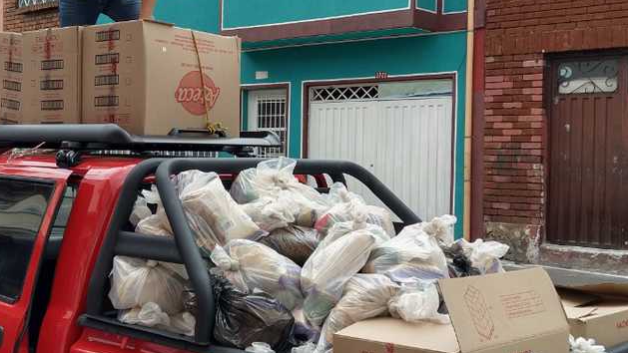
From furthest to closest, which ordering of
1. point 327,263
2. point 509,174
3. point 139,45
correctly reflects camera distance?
point 509,174
point 139,45
point 327,263

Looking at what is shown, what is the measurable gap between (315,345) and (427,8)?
9677 mm

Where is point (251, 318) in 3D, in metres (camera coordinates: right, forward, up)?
(-0.19, 2.56, -0.42)

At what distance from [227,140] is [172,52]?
18.6 inches

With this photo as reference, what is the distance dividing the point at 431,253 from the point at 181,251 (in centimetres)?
81

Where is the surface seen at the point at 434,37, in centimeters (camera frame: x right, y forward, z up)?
(164, 1198, 190)

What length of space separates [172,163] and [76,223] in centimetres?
40

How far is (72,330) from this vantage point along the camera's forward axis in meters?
2.85

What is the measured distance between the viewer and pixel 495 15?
11.4 m

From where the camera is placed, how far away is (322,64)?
1319cm

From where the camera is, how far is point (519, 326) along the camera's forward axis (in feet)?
7.92

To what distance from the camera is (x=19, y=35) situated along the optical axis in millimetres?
4123

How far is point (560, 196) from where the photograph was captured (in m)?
11.0

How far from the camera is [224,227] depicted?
113 inches

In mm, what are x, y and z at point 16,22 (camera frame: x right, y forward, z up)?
(-6381, 18099, 3308)

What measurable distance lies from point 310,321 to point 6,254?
1256 millimetres

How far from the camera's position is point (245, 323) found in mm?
2560

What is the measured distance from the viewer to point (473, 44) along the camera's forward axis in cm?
1158

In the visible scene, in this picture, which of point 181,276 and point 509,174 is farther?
point 509,174

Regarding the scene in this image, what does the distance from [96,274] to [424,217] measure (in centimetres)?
954

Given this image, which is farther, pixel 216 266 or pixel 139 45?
pixel 139 45

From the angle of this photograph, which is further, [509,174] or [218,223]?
[509,174]

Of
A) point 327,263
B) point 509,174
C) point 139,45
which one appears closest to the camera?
point 327,263
